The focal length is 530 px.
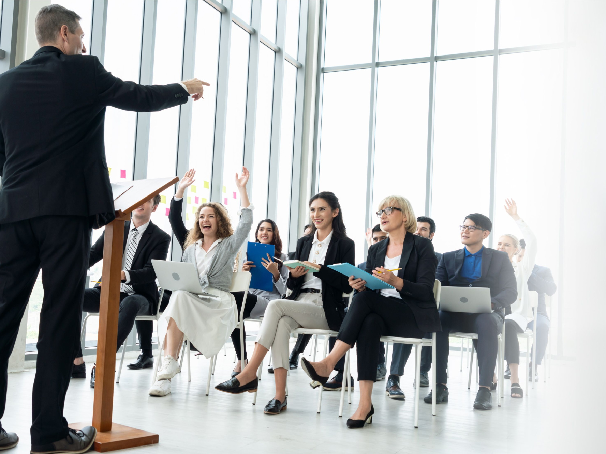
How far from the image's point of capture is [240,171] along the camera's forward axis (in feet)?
22.9

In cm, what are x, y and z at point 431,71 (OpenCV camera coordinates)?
(185, -225, 775)

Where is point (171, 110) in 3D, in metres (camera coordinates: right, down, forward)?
(-1.41, -1.26, 5.71)

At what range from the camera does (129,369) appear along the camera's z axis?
13.5 feet

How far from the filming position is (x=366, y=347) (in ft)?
8.87

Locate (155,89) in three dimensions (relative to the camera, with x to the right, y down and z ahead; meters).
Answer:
(-0.55, -0.51, 1.97)

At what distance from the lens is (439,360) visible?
3515 millimetres

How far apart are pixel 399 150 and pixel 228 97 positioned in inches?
103

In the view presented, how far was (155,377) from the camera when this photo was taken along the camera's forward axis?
10.5 ft

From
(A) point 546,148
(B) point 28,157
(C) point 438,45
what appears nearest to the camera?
(A) point 546,148

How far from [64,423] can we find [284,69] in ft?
23.0

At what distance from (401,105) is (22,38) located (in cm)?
531

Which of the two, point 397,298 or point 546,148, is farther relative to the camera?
point 397,298

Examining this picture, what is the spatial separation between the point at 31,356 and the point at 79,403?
4.98 ft

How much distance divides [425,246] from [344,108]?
5.57 m

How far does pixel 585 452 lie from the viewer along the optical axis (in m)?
0.60

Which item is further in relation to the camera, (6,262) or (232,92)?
(232,92)

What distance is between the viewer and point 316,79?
27.7 feet

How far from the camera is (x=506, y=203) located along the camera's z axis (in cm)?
169

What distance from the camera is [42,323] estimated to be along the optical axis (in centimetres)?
182

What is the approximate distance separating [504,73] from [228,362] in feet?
15.2

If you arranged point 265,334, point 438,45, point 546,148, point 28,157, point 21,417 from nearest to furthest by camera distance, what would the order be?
point 546,148
point 28,157
point 21,417
point 265,334
point 438,45
